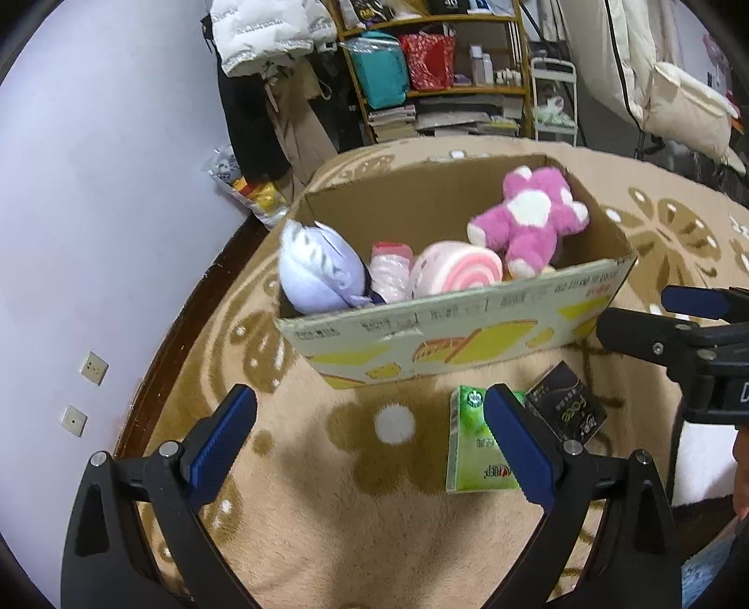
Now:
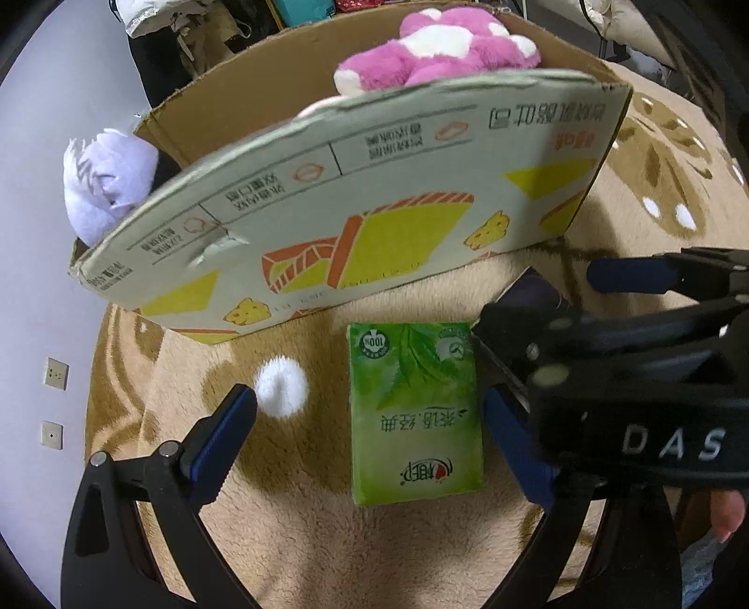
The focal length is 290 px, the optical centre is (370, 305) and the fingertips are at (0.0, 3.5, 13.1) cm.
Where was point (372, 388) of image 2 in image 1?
[473, 423]
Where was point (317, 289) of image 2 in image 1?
[436, 363]
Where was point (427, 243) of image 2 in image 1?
[506, 343]
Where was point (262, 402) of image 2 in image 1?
[380, 432]
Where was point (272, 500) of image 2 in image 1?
[378, 501]
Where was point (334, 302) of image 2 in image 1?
[439, 372]
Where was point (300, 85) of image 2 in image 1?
[421, 205]
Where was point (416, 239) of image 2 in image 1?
[502, 341]
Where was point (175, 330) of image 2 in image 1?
[324, 374]
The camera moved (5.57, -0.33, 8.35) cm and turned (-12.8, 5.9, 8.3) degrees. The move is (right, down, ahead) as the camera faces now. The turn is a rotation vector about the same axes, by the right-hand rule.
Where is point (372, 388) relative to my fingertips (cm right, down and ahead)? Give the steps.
Match in image 1: (473, 423)
Lens distortion: too large to triangulate
Depth ≈ 10.6 cm
Right of the camera = (x - centre x) · depth / focal length = (372 - 370) · 10.6 / 290 = 0.1 cm
Down from the camera = (y - centre y) · depth / focal length = (388 - 305) · 10.6 / 290 = 3.0 cm
From the fingertips = (right, down, depth) - fingertips = (0.1, 3.0, 10.6) - (0.0, 3.5, 13.1) = (0.1, -0.5, -2.5) cm
Is that point where the fingertips would close? yes
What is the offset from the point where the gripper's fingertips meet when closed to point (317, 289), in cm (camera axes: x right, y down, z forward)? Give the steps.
Match in image 1: (436, 363)
Lens distortion: small
Without the rotation = (436, 363) rotated by (12.8, -5.9, -8.3) degrees = (407, 290)
Parallax in x = 407 - 317 = 90 px
Pixels from centre = 407 - 370 = 37 px
Depth = (focal length · move right - pixels from centre · move ahead) / parallax = (290 · 5.57 - 37 · 8.35) / 90 = (1615.3 - 308.95) / 90 = 1306.35 / 90 = 14.5 cm
Right of the camera = (x - centre x) · depth / focal length = (317 - 370) · 14.5 / 290 = -2.6 cm
Down from the camera = (y - centre y) · depth / focal length = (289 - 305) · 14.5 / 290 = -0.8 cm
From the fingertips = (right, down, depth) - fingertips = (-2.6, -0.8, 14.5) - (0.0, 3.5, 13.1) = (-2.6, -4.3, 1.4) cm
Is that point where the fingertips would close? no
